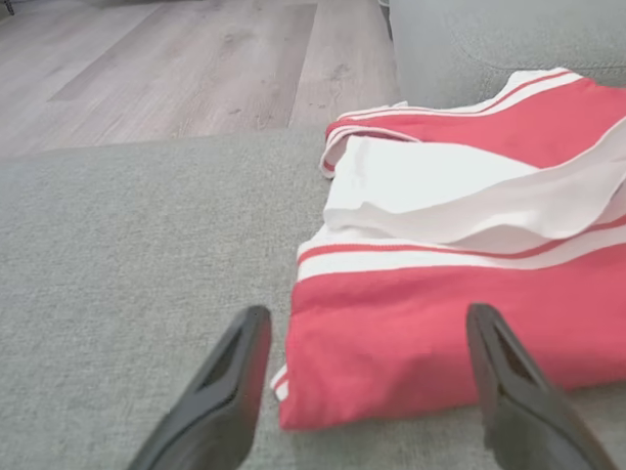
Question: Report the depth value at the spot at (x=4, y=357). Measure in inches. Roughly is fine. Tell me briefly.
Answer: From the lens, the spot at (x=4, y=357) is about 7 inches away.

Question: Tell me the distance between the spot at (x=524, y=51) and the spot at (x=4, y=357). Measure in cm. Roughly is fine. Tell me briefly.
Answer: The distance of the spot at (x=524, y=51) from the spot at (x=4, y=357) is about 49 centimeters.

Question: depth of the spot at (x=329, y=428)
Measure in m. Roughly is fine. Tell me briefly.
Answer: The camera is separated from the spot at (x=329, y=428) by 0.14 meters.

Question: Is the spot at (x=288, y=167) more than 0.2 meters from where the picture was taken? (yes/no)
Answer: Yes.

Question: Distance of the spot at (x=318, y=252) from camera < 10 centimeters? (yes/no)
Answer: No.

